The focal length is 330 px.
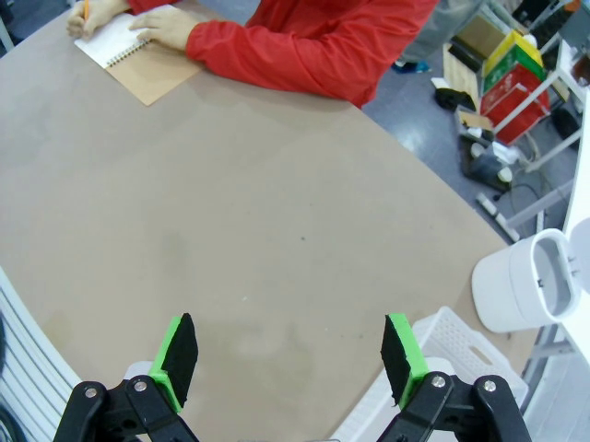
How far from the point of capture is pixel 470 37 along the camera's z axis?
2103 mm

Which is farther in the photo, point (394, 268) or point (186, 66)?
point (186, 66)

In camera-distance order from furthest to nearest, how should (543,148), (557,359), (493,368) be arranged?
(543,148), (557,359), (493,368)

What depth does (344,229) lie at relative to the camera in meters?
0.472

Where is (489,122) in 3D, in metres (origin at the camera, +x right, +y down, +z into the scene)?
(1.259, -0.693, 1.841)

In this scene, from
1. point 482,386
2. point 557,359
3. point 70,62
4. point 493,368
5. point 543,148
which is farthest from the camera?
point 543,148

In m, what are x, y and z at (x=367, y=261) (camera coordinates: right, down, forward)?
(0.101, 0.047, 0.462)

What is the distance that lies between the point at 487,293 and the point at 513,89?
1839 millimetres

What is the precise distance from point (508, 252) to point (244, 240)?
379mm

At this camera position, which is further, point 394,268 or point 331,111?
point 331,111

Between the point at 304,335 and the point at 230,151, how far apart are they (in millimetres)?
281

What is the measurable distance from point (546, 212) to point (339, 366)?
2.173 metres

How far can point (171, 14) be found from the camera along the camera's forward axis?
1.550ft

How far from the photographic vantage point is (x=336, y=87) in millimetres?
515

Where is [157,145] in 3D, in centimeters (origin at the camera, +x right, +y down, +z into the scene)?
(-20.6, -12.3, 45.8)

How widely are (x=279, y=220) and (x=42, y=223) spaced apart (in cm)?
35.0

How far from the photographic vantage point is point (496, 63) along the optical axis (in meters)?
1.987

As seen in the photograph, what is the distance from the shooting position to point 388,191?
510 mm

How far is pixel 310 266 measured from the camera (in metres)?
0.444

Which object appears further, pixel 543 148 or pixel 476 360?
pixel 543 148

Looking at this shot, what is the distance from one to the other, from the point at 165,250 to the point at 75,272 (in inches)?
5.24

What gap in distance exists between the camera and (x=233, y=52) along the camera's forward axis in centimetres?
47.7

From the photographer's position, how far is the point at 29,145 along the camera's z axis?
41.3 centimetres
